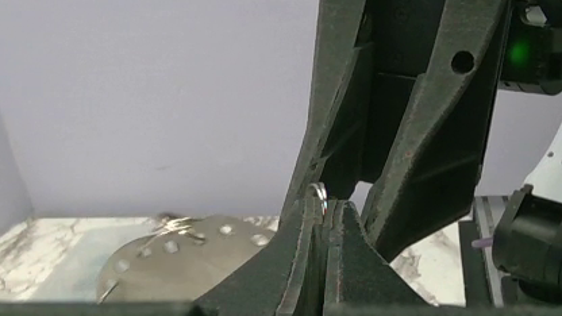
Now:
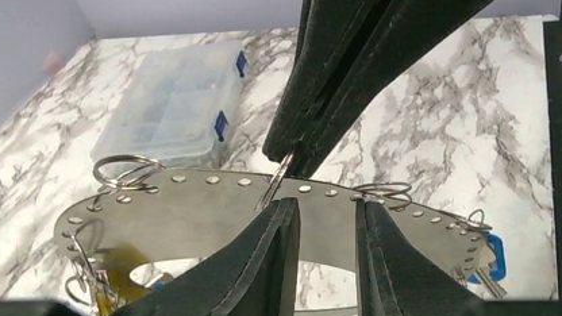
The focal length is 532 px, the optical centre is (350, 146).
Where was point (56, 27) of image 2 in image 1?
out of view
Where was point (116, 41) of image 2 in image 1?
[56, 220]
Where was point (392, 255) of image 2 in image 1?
on the gripper
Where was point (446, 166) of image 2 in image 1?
out of view
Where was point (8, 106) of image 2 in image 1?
out of view
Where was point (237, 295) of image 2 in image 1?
on the gripper
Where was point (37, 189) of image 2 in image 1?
out of view
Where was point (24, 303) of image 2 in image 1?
on the gripper
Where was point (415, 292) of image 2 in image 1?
on the gripper
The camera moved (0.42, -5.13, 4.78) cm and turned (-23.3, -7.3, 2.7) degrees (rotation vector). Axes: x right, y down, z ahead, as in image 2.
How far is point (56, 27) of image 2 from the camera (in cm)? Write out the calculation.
In image 1: out of view, so can't triangulate
Depth: about 82.5 cm
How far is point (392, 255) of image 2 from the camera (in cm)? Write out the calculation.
In image 1: it moves with the camera, so can't triangulate
Depth: about 10.3 cm
